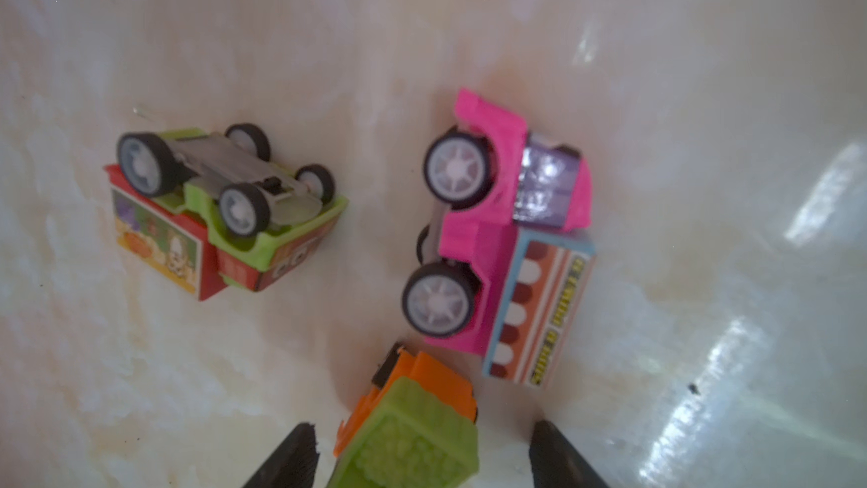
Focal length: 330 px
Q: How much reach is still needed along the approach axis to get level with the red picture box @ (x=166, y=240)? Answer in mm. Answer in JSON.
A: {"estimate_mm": 13}
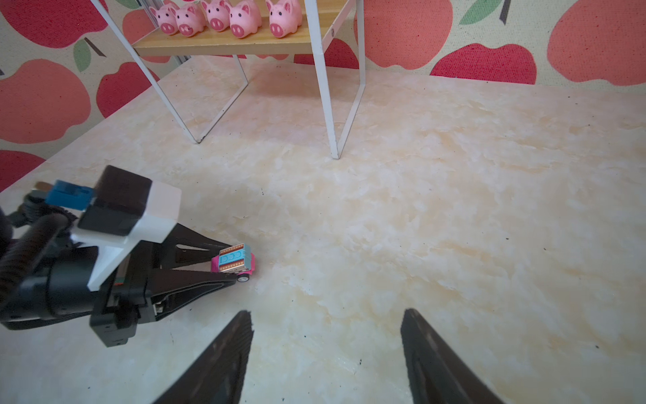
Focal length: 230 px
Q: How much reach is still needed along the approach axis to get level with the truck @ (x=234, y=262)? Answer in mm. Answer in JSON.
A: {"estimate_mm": 117}
